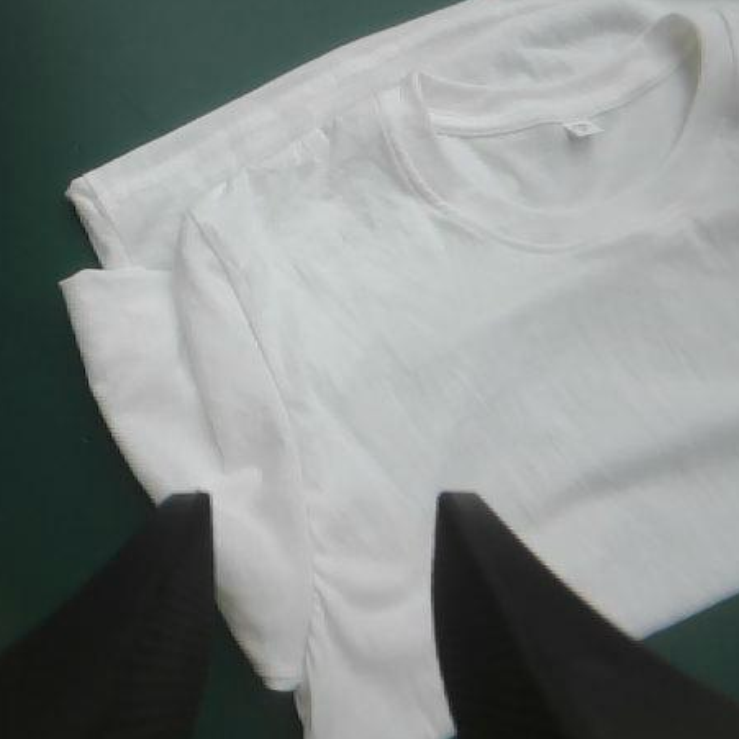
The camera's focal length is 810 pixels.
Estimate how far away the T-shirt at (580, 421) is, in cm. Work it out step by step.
Physical span ~ 28.9 cm
Endpoints: (409, 76), (677, 616)
Span in pixels = sqrt((677 - 409)**2 + (616 - 76)**2) = 603 px
Depth = focal length * physical span / span in pixels = 810 * 28.9 / 603 = 38.8 cm
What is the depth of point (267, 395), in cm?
36.8
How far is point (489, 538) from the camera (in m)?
0.100
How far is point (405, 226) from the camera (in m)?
0.398
